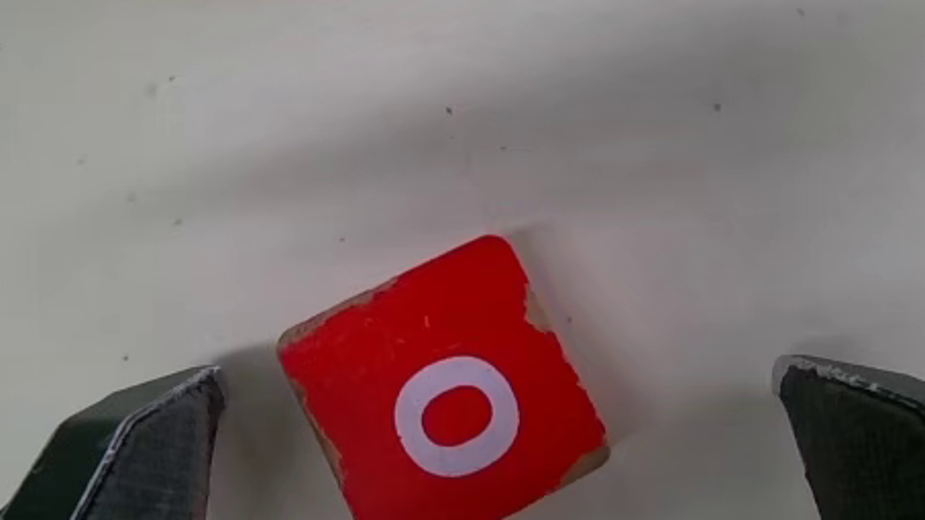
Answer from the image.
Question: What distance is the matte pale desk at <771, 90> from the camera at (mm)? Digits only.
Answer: 116

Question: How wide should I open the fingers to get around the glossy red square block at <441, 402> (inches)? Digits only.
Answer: 1.2

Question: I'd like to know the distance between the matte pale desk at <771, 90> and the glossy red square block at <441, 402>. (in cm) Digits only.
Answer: 6.7

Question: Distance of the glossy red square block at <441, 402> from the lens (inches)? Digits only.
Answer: 3.8

